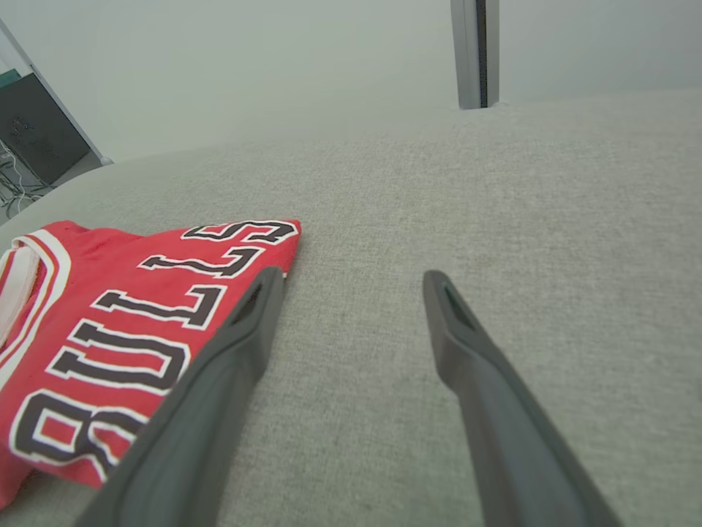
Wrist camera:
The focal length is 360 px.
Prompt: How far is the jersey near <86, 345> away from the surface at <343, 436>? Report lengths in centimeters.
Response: roughly 11.7 cm

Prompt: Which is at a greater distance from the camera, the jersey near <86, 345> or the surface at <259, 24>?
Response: the surface at <259, 24>

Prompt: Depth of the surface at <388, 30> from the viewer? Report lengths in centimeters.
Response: roughly 56.4 cm

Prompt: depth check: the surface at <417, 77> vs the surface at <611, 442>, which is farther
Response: the surface at <417, 77>

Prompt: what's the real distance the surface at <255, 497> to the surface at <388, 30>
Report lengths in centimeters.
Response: roughly 63.7 cm

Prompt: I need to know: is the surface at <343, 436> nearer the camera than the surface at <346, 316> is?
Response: yes

